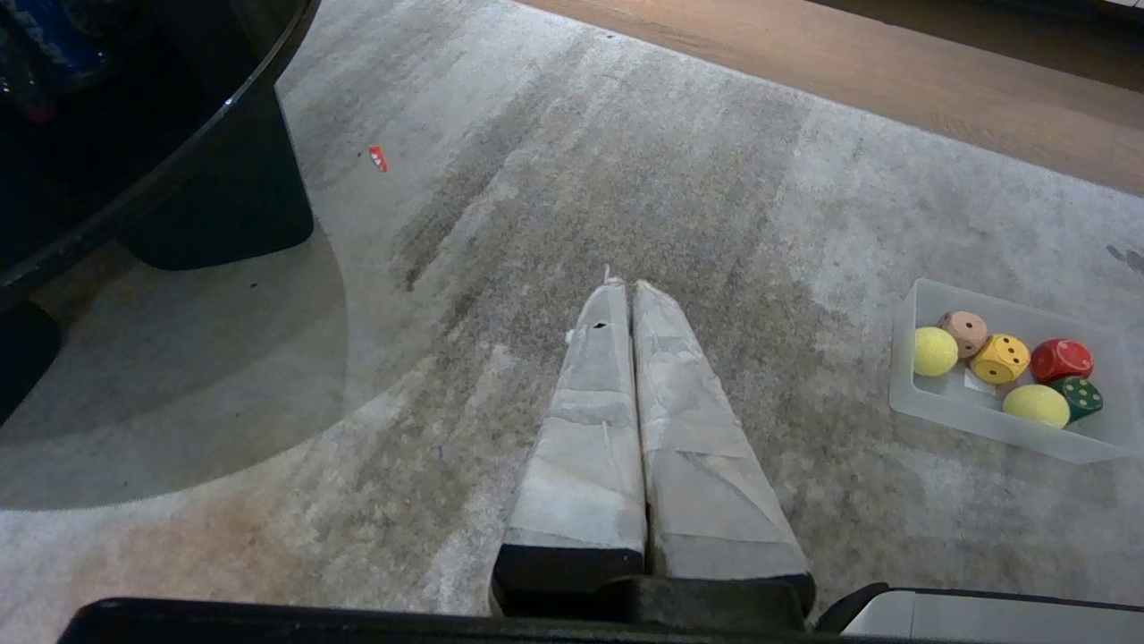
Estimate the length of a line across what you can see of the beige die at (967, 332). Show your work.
Physical span ≈ 5.9 cm
Opposite edges: (955, 311), (978, 351)
Span in pixels = √((978 - 955)² + (351 - 311)²) = 46 px
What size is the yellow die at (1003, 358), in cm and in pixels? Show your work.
Physical span ≈ 6.7 cm
Opposite edges: (984, 382), (1018, 340)
Span in pixels = √((1018 - 984)² + (382 - 340)²) = 54 px
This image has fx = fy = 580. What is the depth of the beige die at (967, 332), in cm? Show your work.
Distance = focal length × physical span / span in pixels = 580 × 5.9 / 46 = 74.4 cm
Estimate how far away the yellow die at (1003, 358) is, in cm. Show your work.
Distance = focal length × physical span / span in pixels = 580 × 6.7 / 54 = 72.0 cm
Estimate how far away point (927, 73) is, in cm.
111.0
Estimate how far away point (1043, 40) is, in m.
1.17
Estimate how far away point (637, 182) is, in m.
0.95
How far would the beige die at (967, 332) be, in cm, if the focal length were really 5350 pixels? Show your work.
Distance = focal length × physical span / span in pixels = 5350 × 5.9 / 46 = 686.2 cm
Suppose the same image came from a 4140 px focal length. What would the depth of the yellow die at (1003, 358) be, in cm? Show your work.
Distance = focal length × physical span / span in pixels = 4140 × 6.7 / 54 = 513.7 cm
